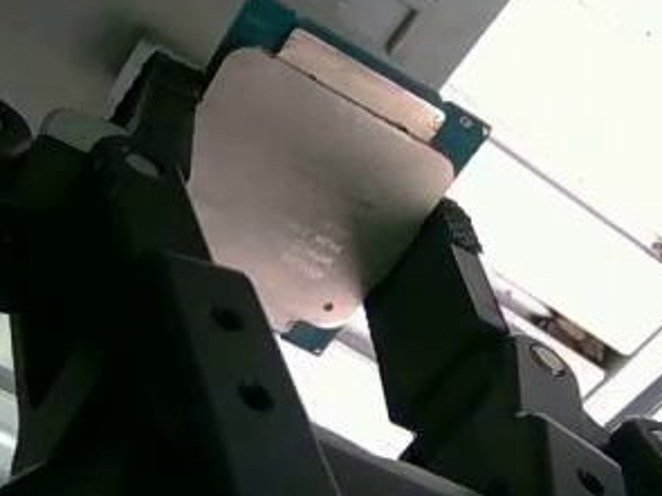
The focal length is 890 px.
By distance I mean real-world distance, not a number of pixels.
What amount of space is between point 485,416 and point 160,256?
0.051m

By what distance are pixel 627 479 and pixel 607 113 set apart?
0.160m

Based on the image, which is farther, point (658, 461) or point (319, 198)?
point (319, 198)

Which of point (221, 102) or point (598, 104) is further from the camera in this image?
point (598, 104)

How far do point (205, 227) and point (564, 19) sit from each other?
0.451 feet

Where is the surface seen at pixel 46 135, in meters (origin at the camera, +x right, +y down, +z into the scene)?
(-0.039, -0.015, 0.117)

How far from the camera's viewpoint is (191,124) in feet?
0.436

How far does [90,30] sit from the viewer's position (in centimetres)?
22.4

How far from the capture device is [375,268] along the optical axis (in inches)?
6.10

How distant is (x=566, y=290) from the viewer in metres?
0.285

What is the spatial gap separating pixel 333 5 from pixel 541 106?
7.3cm

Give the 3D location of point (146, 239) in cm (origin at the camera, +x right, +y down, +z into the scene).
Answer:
(-2.0, -0.1, 9.6)

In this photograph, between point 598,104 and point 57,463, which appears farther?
point 598,104

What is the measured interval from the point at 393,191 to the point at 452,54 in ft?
0.326

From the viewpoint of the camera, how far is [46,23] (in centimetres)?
22.2

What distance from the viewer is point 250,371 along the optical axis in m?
0.083

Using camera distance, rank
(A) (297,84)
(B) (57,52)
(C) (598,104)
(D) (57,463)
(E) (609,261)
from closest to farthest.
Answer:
(D) (57,463) → (A) (297,84) → (B) (57,52) → (C) (598,104) → (E) (609,261)

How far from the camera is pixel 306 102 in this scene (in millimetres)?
138

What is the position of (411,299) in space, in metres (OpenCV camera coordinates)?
(0.013, 0.008, 0.148)

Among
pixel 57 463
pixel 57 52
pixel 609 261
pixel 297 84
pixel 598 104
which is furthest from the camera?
pixel 609 261

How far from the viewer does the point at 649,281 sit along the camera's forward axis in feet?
0.938

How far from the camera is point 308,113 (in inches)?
5.49

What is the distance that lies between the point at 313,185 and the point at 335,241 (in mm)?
11
